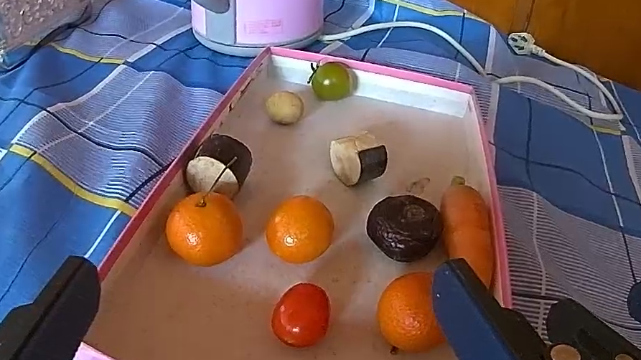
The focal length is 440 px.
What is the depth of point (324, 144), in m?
0.318
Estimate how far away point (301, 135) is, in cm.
32.5
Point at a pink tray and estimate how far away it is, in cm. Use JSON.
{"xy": [161, 188], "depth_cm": 23.6}
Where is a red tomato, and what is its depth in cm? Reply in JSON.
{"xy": [301, 315], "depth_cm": 18.0}
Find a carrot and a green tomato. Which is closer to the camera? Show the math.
Carrot: at (469, 228), depth ≈ 21.7 cm
Green tomato: at (331, 81), depth ≈ 35.4 cm
Depths: 21.7 < 35.4
Closer to the camera: carrot
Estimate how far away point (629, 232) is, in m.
0.258
